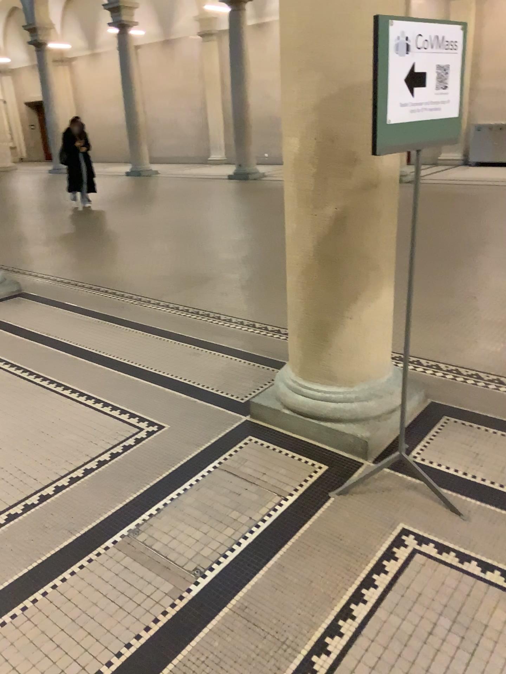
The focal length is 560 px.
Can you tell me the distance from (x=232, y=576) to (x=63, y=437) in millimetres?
1400

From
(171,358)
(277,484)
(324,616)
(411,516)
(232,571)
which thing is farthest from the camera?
(171,358)

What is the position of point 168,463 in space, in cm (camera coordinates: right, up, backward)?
(-41, -65, -272)

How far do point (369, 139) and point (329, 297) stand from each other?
0.73 m

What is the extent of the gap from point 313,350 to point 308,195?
77 cm

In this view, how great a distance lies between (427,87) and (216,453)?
6.09 ft

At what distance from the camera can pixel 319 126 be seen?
2.38 m

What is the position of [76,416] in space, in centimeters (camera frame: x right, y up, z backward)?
(-101, -50, -322)

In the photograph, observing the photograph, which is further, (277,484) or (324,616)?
(277,484)

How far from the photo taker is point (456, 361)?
362 centimetres

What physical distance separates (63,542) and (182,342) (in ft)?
6.84

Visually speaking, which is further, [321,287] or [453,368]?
[453,368]

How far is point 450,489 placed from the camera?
2.38 metres

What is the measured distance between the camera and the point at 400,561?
2045 mm

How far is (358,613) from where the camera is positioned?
1.84 meters

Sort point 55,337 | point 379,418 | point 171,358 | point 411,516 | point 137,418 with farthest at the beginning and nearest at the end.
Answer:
point 55,337 > point 171,358 > point 137,418 > point 379,418 > point 411,516

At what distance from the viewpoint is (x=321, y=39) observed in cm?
226

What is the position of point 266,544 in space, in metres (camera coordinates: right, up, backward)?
(0.06, -0.83, -2.16)

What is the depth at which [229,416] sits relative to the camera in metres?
3.11

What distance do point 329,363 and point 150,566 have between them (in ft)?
4.10

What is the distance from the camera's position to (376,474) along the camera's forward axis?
8.28 ft

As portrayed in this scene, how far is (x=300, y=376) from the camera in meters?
2.87
